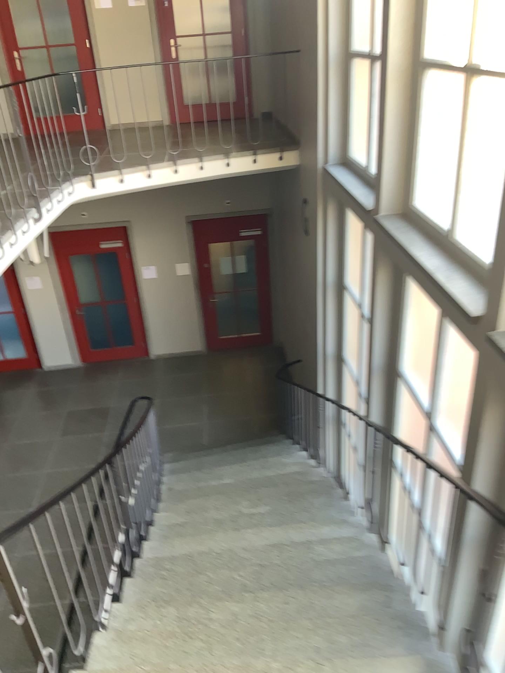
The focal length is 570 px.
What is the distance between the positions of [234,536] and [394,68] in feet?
10.6

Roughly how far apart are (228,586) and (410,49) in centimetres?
325

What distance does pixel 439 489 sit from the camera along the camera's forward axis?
102 inches

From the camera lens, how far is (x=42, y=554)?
2.20 metres

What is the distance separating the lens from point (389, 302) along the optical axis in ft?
13.1

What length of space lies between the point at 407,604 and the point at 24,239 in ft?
11.5

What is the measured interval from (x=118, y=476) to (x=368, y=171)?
2.95 m

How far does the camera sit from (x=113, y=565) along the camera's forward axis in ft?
10.3

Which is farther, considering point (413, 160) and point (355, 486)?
point (355, 486)

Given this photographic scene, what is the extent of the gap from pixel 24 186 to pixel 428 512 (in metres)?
3.58

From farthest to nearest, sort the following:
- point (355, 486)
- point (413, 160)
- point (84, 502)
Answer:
point (355, 486) → point (413, 160) → point (84, 502)

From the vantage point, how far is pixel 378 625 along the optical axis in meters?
2.69

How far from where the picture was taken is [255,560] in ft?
11.8

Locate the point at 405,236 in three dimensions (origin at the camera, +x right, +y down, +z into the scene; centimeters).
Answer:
(89, -57, 331)

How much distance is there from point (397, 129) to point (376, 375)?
183 cm

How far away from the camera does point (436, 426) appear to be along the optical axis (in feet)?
11.3

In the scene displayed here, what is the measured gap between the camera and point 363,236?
4238 mm

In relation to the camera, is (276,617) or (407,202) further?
(407,202)

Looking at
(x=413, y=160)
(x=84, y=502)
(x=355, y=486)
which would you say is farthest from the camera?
(x=355, y=486)

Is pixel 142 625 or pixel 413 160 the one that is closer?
pixel 142 625

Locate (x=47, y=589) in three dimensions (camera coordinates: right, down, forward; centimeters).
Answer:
(-81, 100, 222)

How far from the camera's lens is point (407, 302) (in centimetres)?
379

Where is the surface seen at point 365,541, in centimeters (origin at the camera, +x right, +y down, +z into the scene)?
(74, 136, 372)
